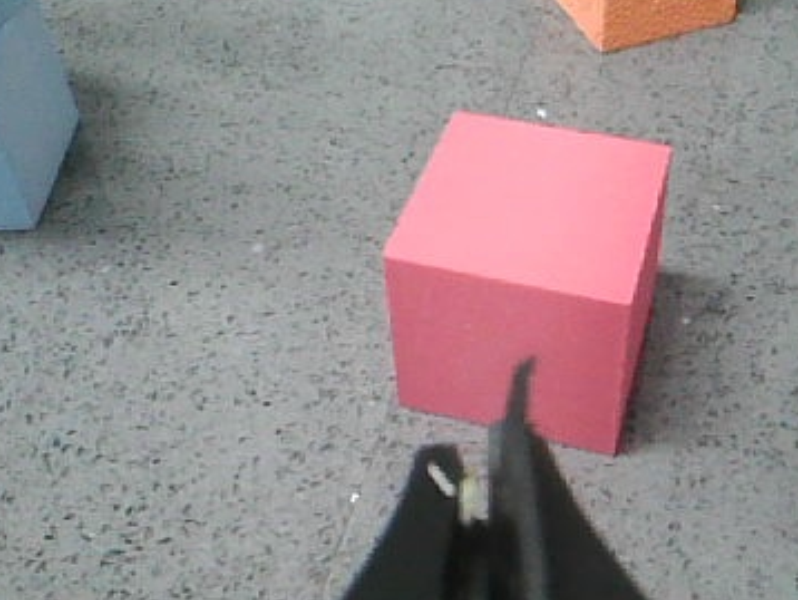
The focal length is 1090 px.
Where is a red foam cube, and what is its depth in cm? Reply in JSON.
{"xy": [522, 250], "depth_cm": 26.6}
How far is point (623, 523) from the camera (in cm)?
27.8
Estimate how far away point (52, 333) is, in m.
0.33
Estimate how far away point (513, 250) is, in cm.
26.6
